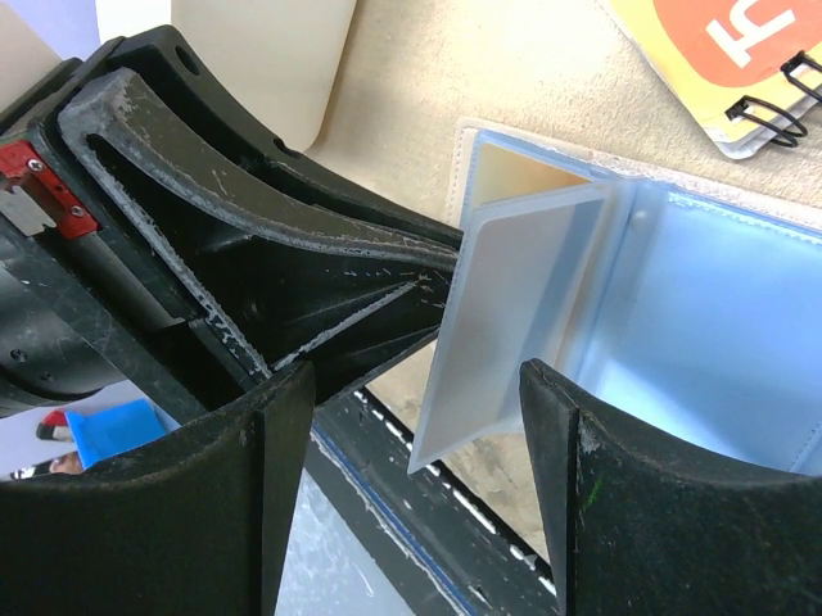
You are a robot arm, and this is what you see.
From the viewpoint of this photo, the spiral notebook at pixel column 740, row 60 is 0.11 m away.
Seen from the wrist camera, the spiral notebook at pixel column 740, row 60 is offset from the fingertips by 0.07 m right.
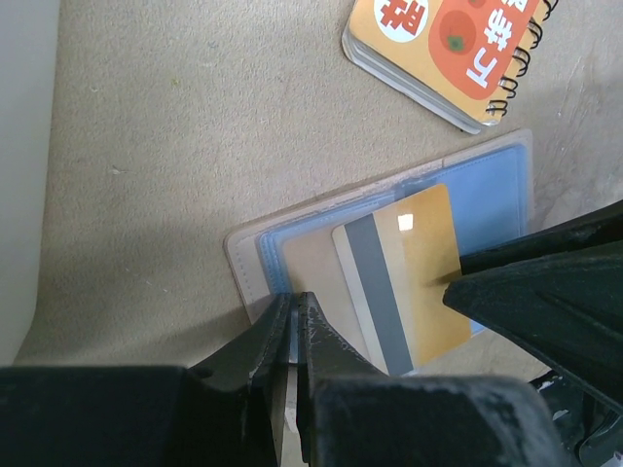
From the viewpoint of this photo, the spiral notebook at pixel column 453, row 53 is 0.15 m away.
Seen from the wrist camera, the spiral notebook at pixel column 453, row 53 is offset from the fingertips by 0.06 m right.
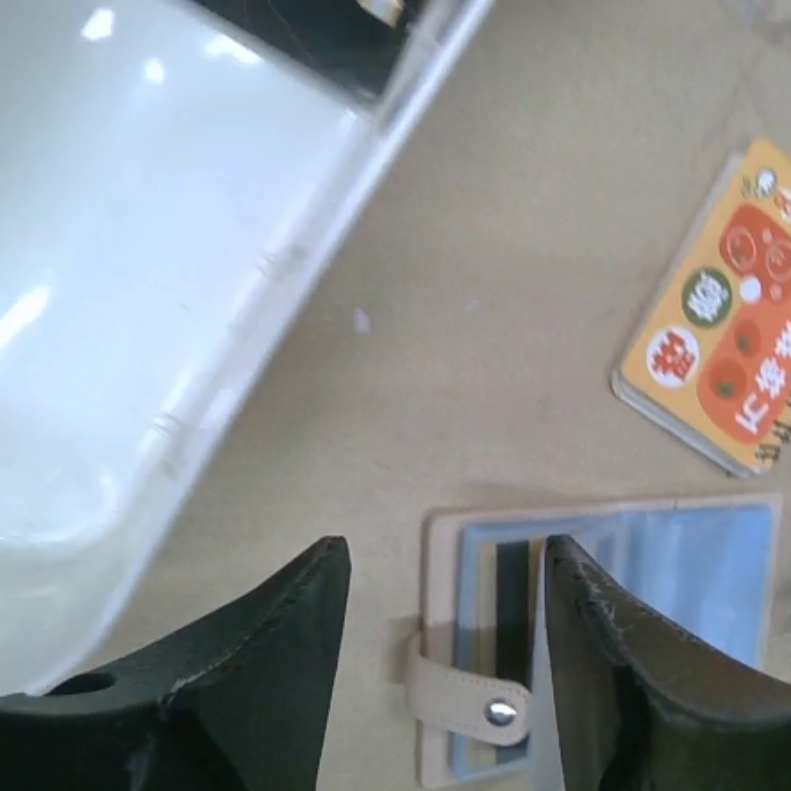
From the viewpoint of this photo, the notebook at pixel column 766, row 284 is 0.26 m away.
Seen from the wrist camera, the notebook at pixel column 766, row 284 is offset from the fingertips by 0.12 m right.
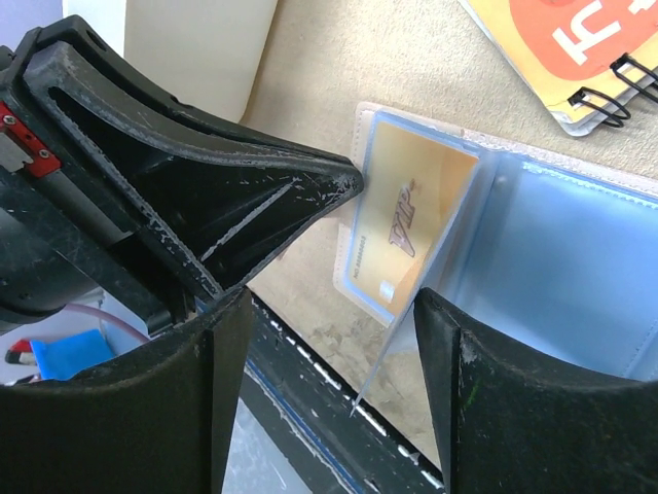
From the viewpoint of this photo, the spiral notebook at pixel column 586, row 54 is 0.11 m away.
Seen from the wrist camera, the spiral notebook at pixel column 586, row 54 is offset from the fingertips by 0.07 m right.
